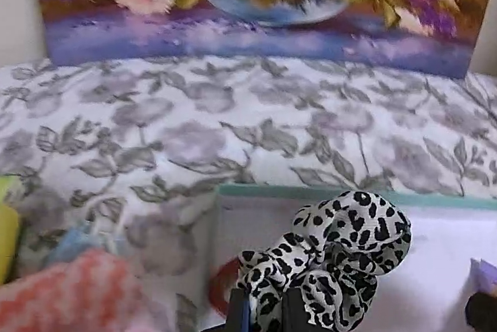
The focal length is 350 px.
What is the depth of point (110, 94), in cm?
37.0
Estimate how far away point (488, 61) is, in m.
0.46
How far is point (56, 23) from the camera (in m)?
0.36
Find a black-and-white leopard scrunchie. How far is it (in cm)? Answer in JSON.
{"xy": [346, 240], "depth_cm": 13.8}
